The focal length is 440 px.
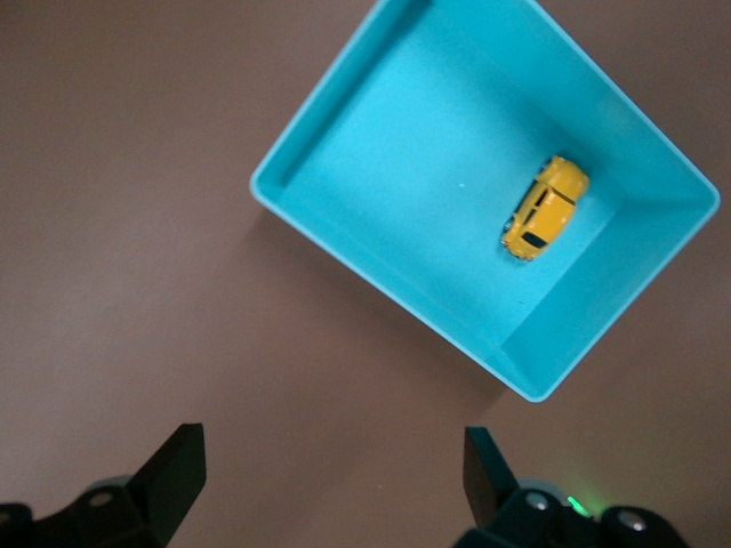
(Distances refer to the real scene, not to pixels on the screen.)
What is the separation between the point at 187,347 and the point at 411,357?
0.787 ft

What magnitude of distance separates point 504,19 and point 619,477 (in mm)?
545

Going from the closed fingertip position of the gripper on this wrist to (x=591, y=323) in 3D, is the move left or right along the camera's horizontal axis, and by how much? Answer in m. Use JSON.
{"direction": "right", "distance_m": 0.217}

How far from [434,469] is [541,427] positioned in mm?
138

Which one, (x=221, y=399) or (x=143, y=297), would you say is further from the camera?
(x=221, y=399)

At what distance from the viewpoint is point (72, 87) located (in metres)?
0.399

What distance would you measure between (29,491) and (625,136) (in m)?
0.711

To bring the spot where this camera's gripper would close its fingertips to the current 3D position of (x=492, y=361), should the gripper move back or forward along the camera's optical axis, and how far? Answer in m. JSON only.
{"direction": "forward", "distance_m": 0.257}

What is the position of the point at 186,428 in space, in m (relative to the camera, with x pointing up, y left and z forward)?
(-0.050, 0.059, 0.142)

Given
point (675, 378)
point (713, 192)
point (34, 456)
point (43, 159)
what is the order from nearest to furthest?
point (713, 192) < point (43, 159) < point (34, 456) < point (675, 378)

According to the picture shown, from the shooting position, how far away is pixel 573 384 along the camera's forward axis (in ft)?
1.696

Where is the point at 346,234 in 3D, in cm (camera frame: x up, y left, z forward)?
(4.2, 2.2, 45.2)

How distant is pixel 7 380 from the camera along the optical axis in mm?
454

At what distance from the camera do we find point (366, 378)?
0.490 m

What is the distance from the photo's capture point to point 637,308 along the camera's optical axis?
0.503 metres

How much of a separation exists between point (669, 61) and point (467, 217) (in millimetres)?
256

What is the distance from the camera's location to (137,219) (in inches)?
16.94

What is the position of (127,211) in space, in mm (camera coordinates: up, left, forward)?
(62, 235, 428)

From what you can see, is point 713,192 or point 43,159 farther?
point 43,159

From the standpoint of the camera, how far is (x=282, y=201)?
0.386 metres

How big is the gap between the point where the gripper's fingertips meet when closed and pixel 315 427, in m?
0.355

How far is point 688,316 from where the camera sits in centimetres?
51.1

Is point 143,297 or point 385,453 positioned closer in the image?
point 143,297

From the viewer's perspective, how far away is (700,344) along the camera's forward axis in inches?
20.50

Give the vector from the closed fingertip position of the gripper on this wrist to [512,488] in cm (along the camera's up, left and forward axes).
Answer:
(0.5, -4.8, -5.0)

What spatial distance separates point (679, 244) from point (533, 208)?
12.6cm

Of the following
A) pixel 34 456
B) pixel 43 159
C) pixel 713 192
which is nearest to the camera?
pixel 713 192
